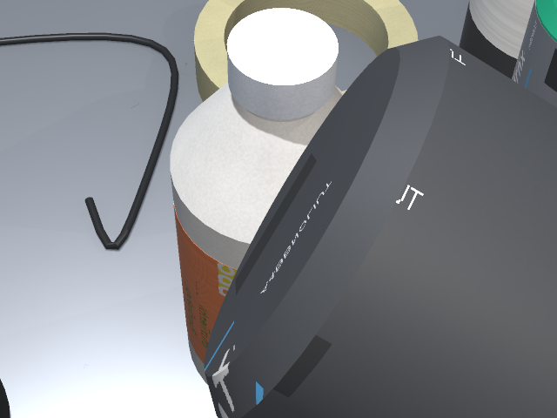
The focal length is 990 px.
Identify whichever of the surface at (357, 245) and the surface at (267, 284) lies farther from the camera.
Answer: surface at (267, 284)
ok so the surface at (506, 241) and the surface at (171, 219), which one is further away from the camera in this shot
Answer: surface at (171, 219)
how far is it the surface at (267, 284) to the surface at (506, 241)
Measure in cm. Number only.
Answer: 4.4
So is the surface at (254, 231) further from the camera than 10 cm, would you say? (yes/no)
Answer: yes
